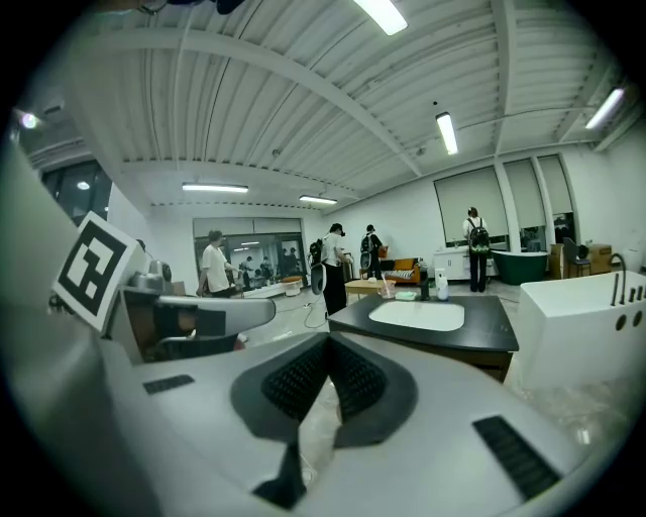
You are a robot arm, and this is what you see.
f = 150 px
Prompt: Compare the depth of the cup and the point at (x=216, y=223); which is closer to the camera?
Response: The cup.

